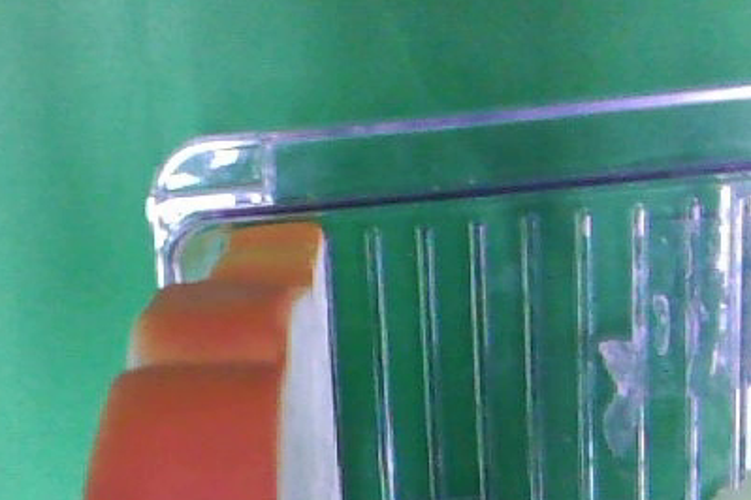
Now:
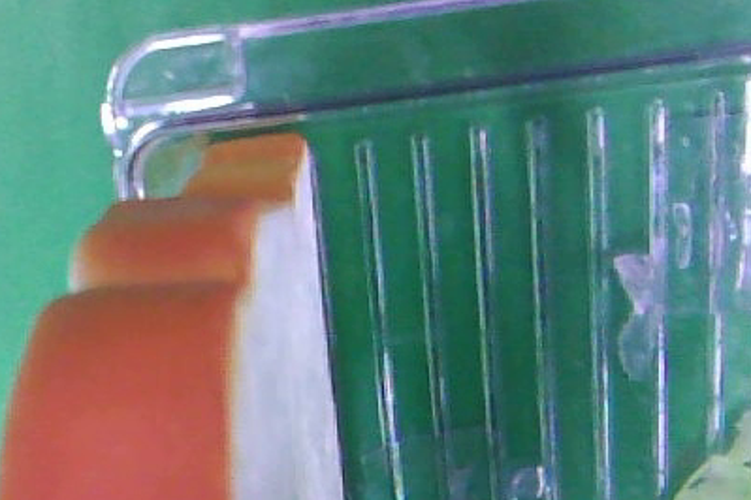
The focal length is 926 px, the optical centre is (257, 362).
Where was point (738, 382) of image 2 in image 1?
[714, 461]
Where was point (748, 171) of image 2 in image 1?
[721, 269]
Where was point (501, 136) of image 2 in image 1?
[498, 229]
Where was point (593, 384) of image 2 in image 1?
[580, 459]
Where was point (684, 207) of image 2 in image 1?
[662, 299]
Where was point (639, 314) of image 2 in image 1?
[621, 395]
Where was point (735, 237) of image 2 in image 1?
[709, 328]
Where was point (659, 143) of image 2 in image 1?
[640, 241]
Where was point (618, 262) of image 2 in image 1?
[603, 346]
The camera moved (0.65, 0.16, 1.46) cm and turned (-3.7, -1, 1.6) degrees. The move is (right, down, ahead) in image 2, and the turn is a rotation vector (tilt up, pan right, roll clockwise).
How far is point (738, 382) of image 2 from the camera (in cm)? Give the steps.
Same point in image 1: (714, 461)
Lens distortion: small
With the camera's turn undone = (714, 461) rotated by (3.7, 1, -1.6) degrees = (734, 388)
Shift in y = 388 − 382 = 6 px, too small to triangulate
Depth ≈ 19.2 cm
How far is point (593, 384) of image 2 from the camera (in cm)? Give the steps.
Same point in image 1: (580, 459)
Lens distortion: small
With the camera's turn undone = (580, 459) rotated by (3.7, 1, -1.6) degrees = (599, 390)
Shift in x = 599 − 593 = 6 px, too small to triangulate
Depth ≈ 19.5 cm
